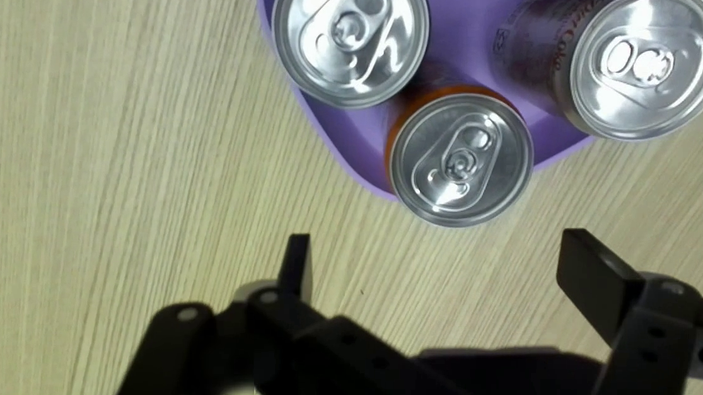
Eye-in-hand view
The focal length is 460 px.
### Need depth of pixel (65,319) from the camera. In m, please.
0.336 metres.

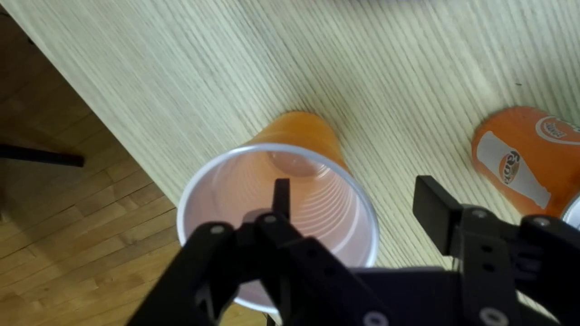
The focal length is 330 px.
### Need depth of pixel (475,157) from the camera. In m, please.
0.236 metres.

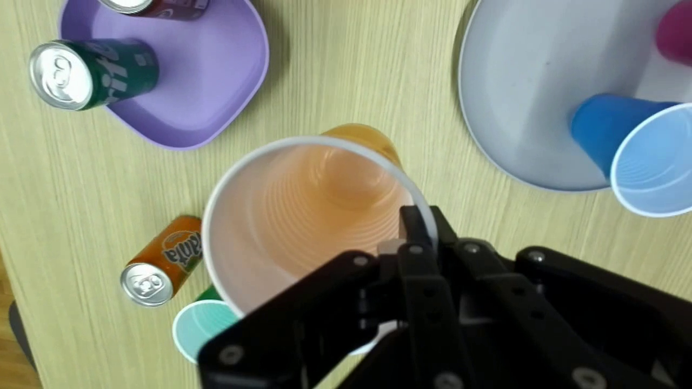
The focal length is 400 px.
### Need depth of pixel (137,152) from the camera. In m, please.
0.457 metres.

